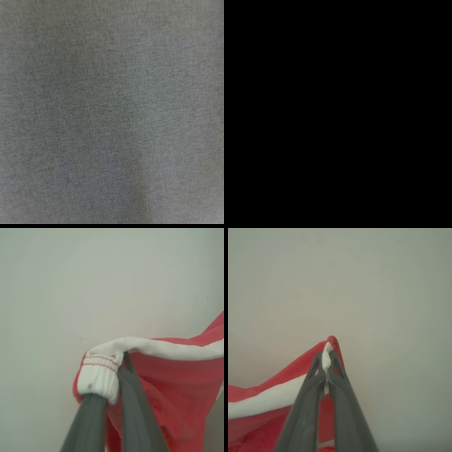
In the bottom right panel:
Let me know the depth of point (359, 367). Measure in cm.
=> 28.6 cm
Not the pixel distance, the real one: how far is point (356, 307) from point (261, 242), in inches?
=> 7.1 in
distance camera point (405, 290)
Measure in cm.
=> 24.8 cm
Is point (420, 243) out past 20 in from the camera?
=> No
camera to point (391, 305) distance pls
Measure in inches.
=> 10.0 in
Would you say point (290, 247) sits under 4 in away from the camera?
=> No
